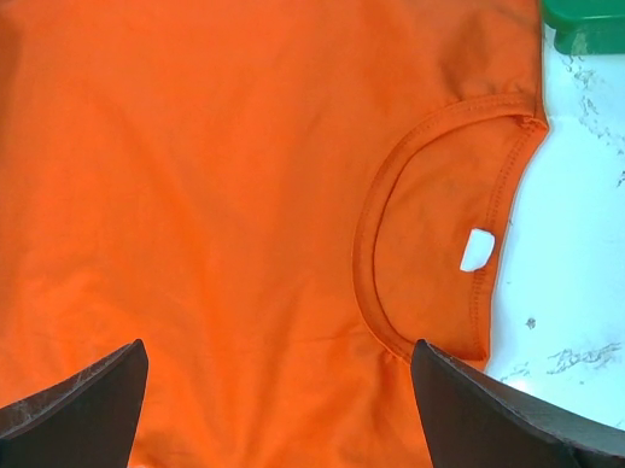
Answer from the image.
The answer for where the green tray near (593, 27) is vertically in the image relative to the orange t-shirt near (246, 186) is up.
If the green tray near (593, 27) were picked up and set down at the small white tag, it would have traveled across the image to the left.
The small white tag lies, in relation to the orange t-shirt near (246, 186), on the right side of it in the image.
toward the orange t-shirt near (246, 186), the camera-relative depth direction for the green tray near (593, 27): farther
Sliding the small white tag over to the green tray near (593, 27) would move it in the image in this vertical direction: up.
